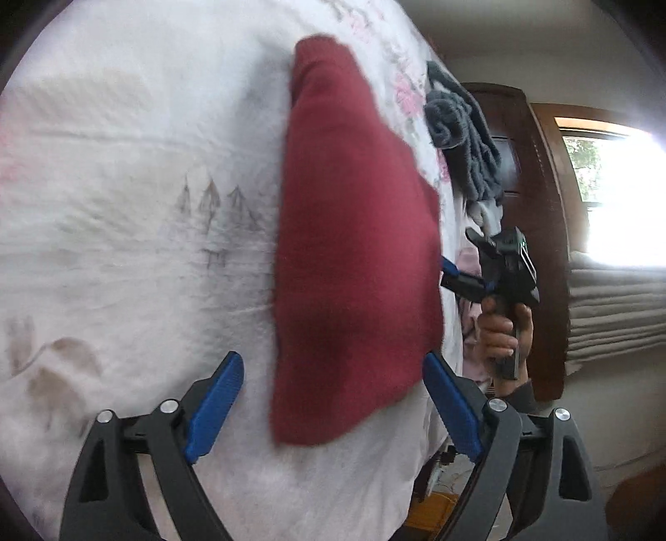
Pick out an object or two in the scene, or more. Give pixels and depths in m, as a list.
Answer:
- floral bedspread (125, 208): 0.072 m

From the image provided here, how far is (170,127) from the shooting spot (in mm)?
83

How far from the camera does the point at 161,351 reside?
0.287ft

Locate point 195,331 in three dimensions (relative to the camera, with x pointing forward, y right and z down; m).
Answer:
(0.102, -0.061, 0.022)

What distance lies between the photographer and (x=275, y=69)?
137mm

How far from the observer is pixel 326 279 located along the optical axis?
133 millimetres

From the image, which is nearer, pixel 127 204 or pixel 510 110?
pixel 127 204

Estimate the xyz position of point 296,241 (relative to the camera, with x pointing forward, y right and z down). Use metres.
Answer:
(0.139, -0.019, -0.022)

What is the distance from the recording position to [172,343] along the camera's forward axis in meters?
0.09

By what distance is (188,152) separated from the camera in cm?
9.3

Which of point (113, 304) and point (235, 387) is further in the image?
point (235, 387)

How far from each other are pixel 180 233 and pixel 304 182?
0.07 metres

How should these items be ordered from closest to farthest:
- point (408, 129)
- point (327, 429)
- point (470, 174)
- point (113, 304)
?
point (113, 304)
point (327, 429)
point (408, 129)
point (470, 174)

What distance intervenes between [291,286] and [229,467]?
0.368 ft

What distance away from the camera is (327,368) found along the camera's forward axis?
0.13 meters

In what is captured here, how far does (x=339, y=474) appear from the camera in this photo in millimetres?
190

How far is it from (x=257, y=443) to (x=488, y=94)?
1804 mm

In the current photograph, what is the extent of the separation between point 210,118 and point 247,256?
0.252ft
